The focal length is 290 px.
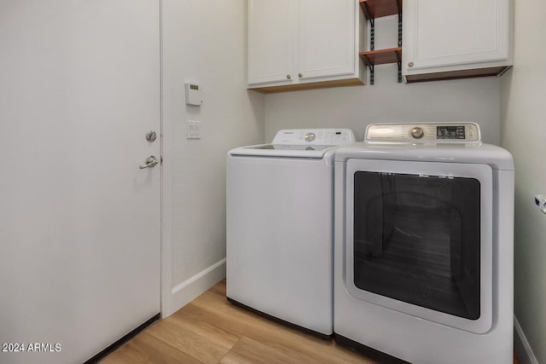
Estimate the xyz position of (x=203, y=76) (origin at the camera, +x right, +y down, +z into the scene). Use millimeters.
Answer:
(-455, -693, 1869)

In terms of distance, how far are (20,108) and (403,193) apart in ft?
4.99

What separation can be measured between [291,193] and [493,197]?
853mm

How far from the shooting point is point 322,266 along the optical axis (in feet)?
4.73

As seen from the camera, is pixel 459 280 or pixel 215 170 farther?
pixel 215 170

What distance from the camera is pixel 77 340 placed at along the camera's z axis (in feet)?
4.12

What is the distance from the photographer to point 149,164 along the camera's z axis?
1534 millimetres

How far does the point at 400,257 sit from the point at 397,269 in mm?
56

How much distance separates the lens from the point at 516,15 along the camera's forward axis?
4.66 ft

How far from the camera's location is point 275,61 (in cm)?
212

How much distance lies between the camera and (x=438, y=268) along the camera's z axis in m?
1.19

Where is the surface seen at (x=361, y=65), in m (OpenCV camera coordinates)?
(0.60, -0.80, 1.95)

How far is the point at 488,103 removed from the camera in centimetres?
179

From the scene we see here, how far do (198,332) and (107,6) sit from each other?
1676 mm

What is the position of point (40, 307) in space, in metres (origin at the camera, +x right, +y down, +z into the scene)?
(-0.91, 0.49, 1.12)

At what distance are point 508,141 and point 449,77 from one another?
1.77ft

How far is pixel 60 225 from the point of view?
1.17 metres

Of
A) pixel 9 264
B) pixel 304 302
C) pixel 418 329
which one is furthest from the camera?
pixel 304 302

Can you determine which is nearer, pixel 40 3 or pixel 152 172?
pixel 40 3

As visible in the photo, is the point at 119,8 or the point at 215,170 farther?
the point at 215,170

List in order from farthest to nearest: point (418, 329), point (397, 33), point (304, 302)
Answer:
point (397, 33)
point (304, 302)
point (418, 329)

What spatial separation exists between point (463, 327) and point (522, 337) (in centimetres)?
48

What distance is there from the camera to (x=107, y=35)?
130cm
